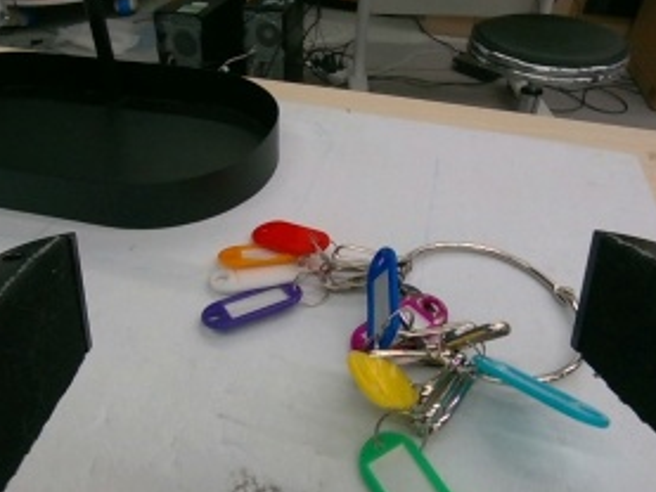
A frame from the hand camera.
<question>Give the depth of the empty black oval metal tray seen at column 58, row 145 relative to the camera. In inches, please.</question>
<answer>13.0</answer>
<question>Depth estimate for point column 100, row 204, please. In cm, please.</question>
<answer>26.2</answer>
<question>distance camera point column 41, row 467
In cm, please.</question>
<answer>17.3</answer>
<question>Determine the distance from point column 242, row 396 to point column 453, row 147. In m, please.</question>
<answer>0.233</answer>
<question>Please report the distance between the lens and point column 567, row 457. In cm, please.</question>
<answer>19.4</answer>
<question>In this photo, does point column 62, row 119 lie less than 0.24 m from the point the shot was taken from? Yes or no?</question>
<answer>no</answer>
